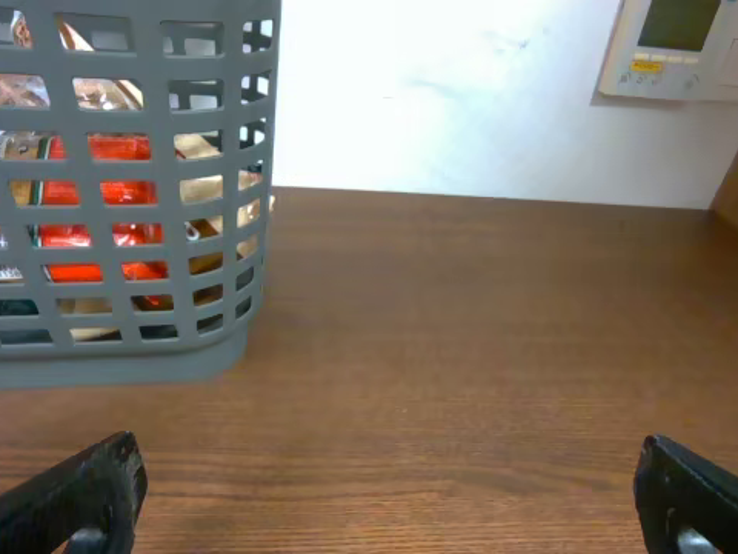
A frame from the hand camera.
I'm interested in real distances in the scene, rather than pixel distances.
distance from point <86, 157> to point <689, 208>? -> 72.5 cm
Okay, how far behind point <86, 157> does point <698, 103> sit? -> 36.6 cm
How far are point <698, 103> and point <491, 36> from each other? -> 28.2 cm
Report the depth value at point <96, 480>. -> 8.2 cm
What distance separates point <491, 36> from the camera? -> 53.6 cm
distance point <269, 379> and point <96, 480> -> 26.5 cm
